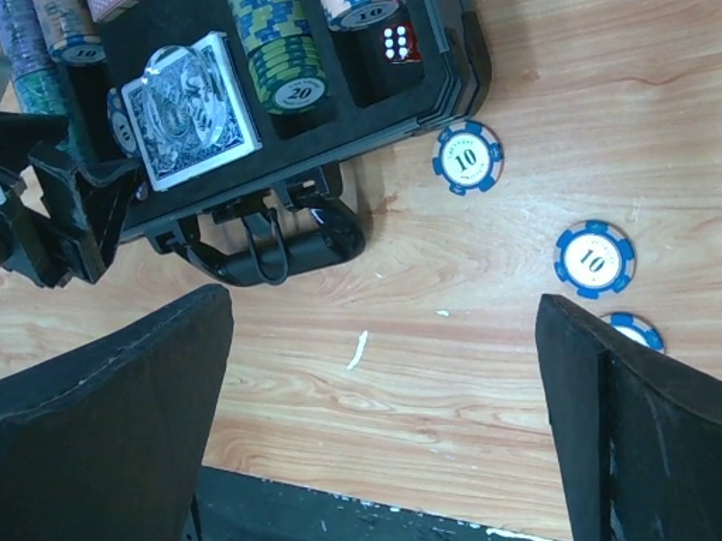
**Along the approach direction, how far must the gripper still advance to reach the blue-and-white striped poker chip at (596, 252)?**
102 mm

**Give the horizontal offset in the image from the fingertips to the blue-and-white striped poker chip at (596, 252).**
Right: 101 mm

